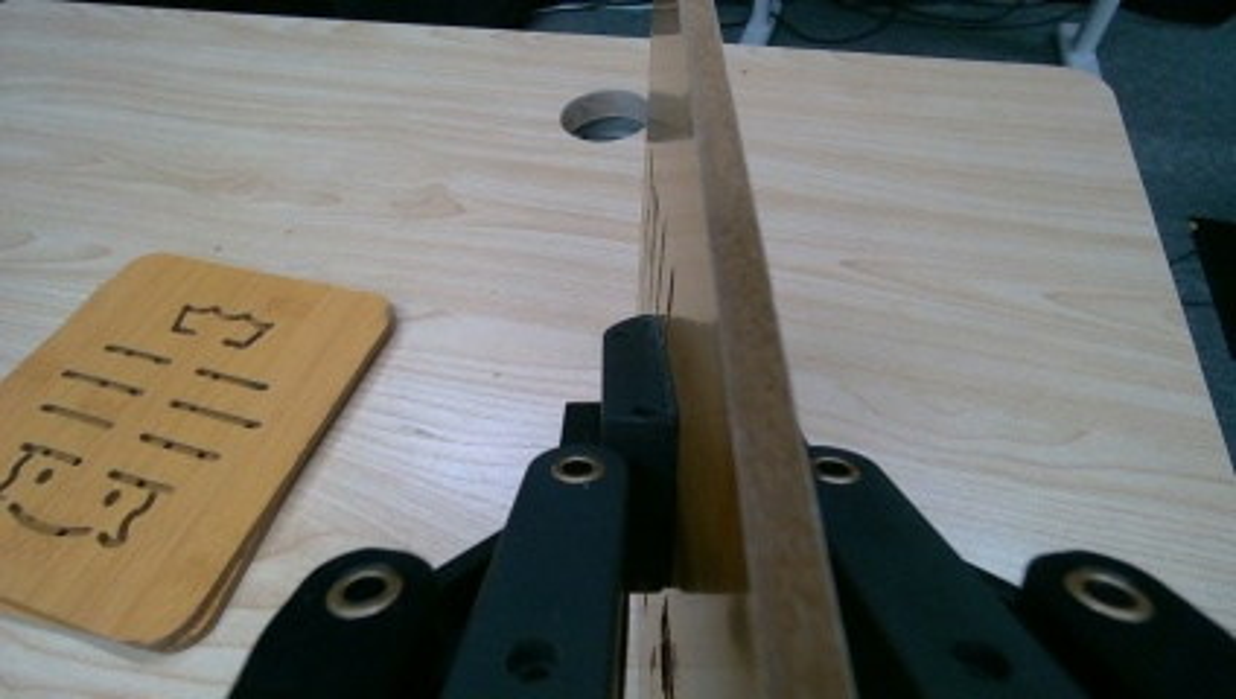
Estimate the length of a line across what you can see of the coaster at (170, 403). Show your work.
True size ≈ 14.1 cm
Edges: (39, 616), (246, 272)
Size in pixels = sqrt((246 - 39)^2 + (616 - 272)^2) = 401 px
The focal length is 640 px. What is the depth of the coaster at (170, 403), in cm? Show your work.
Distance = focal length * true size / size in pixels = 640 * 14.1 / 401 = 22.5 cm
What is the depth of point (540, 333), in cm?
24.9
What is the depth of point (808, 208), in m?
0.282
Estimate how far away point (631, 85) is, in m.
0.355
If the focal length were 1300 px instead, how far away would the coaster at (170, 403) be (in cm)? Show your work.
Distance = focal length * true size / size in pixels = 1300 * 14.1 / 401 = 45.7 cm
